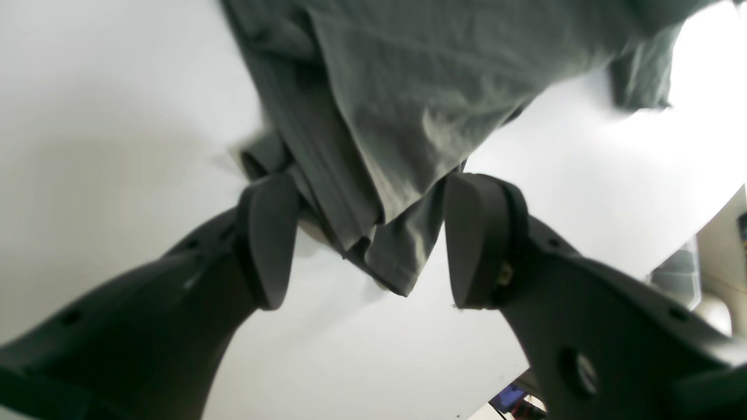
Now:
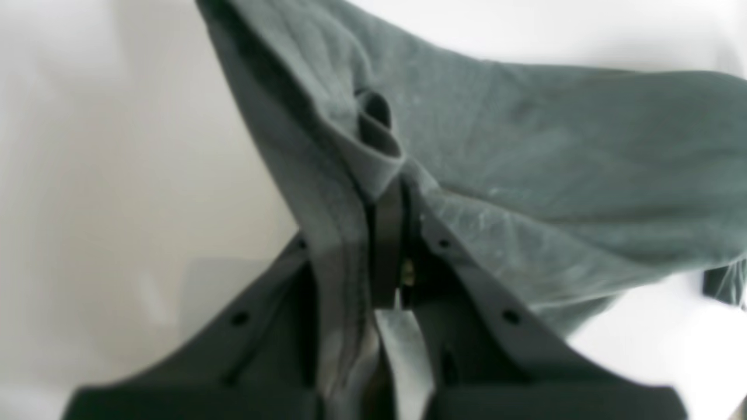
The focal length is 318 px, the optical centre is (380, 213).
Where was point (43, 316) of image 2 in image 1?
[49, 173]
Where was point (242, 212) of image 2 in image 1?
[170, 84]
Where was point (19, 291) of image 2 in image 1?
[28, 158]
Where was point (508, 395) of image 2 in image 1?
on the gripper
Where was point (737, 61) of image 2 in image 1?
out of view
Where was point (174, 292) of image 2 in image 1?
[137, 146]
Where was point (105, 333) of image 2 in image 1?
[96, 179]
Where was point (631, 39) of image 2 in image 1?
out of view
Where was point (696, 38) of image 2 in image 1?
out of view
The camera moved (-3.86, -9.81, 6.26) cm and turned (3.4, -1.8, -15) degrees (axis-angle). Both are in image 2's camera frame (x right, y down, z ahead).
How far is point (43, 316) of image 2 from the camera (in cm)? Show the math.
Same point in image 1: (49, 173)
Lens distortion: too large to triangulate
Estimated depth ≈ 11.9 cm
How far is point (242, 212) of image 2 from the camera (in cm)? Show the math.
Same point in image 1: (170, 84)
Lens distortion: small
Without the rotation = (170, 84) rotated by (-3.4, 1.8, 15) degrees = (225, 61)
Shift in y = 61 - 212 = -151 px
Pixels from centre = 61 - 213 = -152 px
Depth = (focal length * move down - pixels from centre * move ahead) / shift = (318 * (-9.81) - (-152) * 6.26) / (-151) = (-3119.58 - (-951.52)) / (-151) = -2168.06 / (-151) = 14.4 cm
